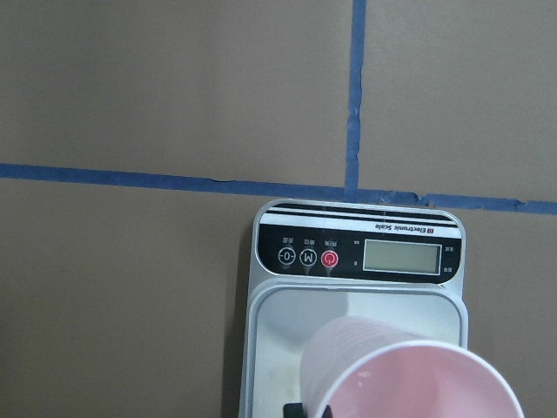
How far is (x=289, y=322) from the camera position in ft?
0.852

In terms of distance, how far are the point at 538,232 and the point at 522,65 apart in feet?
0.416

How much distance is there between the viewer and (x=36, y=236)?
282 mm

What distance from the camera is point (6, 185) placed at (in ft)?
0.921

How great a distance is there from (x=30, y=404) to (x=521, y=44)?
1.455 feet

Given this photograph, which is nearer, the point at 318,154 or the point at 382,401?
the point at 382,401

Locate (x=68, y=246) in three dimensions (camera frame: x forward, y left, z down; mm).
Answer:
(283, 147, 24)

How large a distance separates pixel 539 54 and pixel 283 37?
19.6 centimetres

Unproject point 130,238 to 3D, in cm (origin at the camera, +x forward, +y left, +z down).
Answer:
(28.6, 10.5, 1.9)

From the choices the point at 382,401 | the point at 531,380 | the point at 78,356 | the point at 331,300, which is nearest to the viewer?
the point at 382,401

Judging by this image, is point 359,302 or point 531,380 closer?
point 359,302

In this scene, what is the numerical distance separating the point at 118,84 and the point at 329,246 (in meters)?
0.187

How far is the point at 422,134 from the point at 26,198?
0.287 metres

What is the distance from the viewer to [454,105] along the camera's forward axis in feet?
0.991

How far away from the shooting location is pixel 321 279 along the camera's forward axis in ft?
0.901

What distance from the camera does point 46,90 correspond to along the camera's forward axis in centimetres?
28.3

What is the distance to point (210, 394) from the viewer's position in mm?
288

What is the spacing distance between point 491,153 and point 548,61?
85 millimetres

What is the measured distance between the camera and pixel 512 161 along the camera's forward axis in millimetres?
305

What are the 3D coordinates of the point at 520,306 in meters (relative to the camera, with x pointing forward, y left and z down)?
(0.304, -0.182, 0.072)

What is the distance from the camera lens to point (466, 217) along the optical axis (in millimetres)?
302

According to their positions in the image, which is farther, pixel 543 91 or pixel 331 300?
pixel 543 91

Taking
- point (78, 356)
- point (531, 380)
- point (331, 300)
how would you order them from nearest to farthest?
1. point (331, 300)
2. point (78, 356)
3. point (531, 380)
